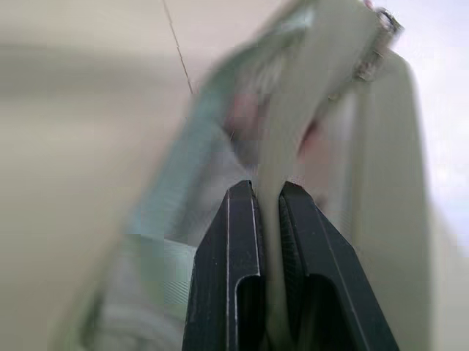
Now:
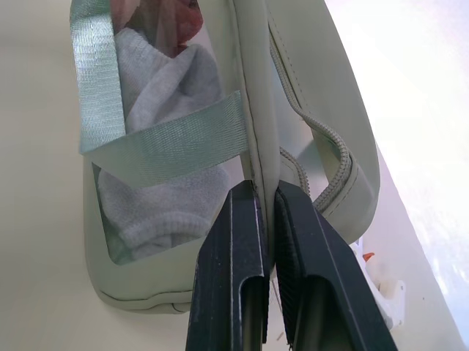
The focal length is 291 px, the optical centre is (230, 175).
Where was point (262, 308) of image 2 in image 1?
on the gripper
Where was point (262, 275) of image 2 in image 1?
on the gripper
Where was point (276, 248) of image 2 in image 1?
on the gripper
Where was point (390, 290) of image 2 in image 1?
out of view
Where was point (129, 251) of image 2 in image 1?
out of view
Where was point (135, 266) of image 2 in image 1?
out of view
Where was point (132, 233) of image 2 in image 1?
out of view
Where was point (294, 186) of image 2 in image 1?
on the gripper
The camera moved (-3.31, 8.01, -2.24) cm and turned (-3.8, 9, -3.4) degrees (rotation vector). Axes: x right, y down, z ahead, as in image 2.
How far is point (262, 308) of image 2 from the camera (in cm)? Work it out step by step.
Match in image 1: it moves with the camera, so can't triangulate
Estimated depth ≈ 6.2 cm
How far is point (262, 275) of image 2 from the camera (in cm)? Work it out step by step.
Match in image 1: it moves with the camera, so can't triangulate
Estimated depth ≈ 5.8 cm
